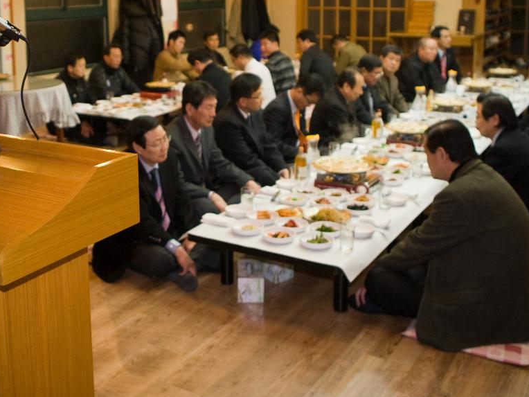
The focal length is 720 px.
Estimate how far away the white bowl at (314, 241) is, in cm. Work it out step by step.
Opposite edges: (299, 242), (332, 242)
Actual size ≈ 16.2 cm
Size in the image = 332 − 299 = 33 px
Distance from the camera = focal length × actual size / size in the image = 720 × 16.2 / 33 = 353.5 cm
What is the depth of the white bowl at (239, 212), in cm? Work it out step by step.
Opposite edges: (226, 207), (249, 214)
Actual size ≈ 13.8 cm
Size in the image = √((249 − 226)² + (214 − 207)²) = 24 px
Distance from the camera = focal length × actual size / size in the image = 720 × 13.8 / 24 = 414.0 cm
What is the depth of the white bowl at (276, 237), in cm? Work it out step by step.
Opposite edges: (263, 235), (294, 235)
Actual size ≈ 16.0 cm
Size in the image = 294 − 263 = 31 px
Distance from the camera = focal length × actual size / size in the image = 720 × 16.0 / 31 = 371.6 cm
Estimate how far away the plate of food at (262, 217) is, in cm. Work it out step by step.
Opposite edges: (248, 216), (277, 218)
Actual size ≈ 15.6 cm
Size in the image = √((277 − 248)² + (218 − 216)²) = 29 px
Distance from the camera = focal length × actual size / size in the image = 720 × 15.6 / 29 = 387.3 cm
